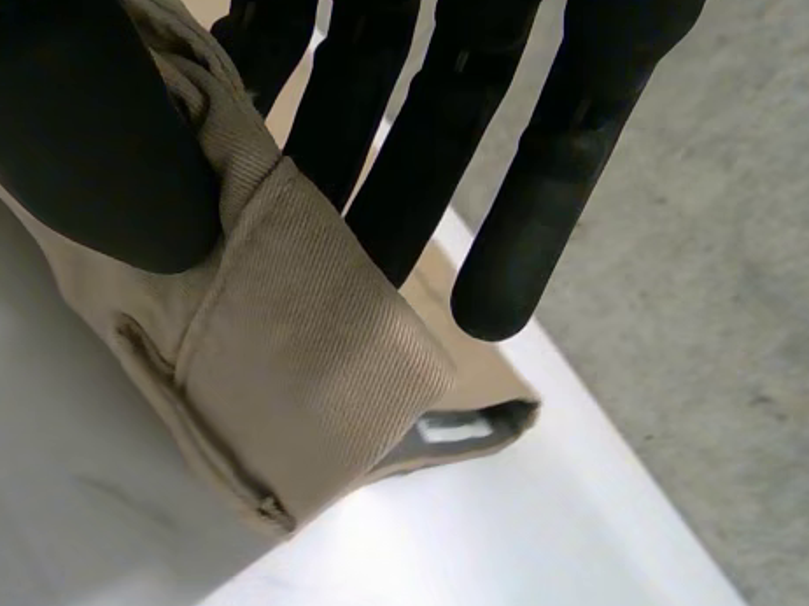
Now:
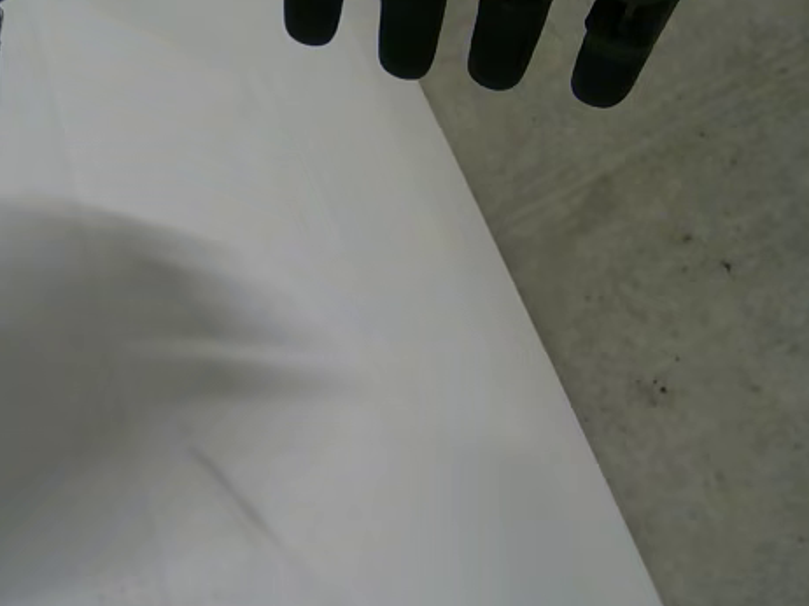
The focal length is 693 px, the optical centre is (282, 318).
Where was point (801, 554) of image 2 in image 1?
[728, 347]
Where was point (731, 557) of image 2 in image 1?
[667, 367]
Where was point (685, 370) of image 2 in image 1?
[593, 199]
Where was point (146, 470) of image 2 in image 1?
[21, 521]
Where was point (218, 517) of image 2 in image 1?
[122, 539]
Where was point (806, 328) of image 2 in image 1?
[698, 129]
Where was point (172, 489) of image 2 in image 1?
[59, 530]
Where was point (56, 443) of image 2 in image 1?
out of view
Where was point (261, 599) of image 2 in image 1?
out of view
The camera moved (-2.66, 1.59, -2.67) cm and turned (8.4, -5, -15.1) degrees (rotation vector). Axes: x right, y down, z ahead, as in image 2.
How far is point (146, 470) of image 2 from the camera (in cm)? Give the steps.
Same point in image 1: (21, 521)
Lens distortion: small
Without the rotation = (21, 521) rotated by (-8.4, 5, 15.1) degrees = (20, 557)
Disparity in x = 20 - 146 = -126 px
Pixels from centre = 20 - 282 = -262 px
Depth = (focal length * move right - pixels from centre * move ahead) / disparity = (693 * (-2.66) - (-262) * (-2.67)) / (-126) = (-1843.38 - 699.54) / (-126) = -2542.92 / (-126) = 20.2 cm
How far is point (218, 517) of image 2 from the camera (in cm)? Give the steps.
Same point in image 1: (122, 539)
Lens distortion: small
Without the rotation = (122, 539) rotated by (-8.4, 5, 15.1) degrees = (110, 606)
Disparity in x = 110 - 218 = -108 px
Pixels from centre = 110 - 282 = -172 px
Depth = (focal length * move right - pixels from centre * move ahead) / disparity = (693 * (-2.66) - (-172) * (-2.67)) / (-108) = (-1843.38 - 459.24) / (-108) = -2302.62 / (-108) = 21.3 cm
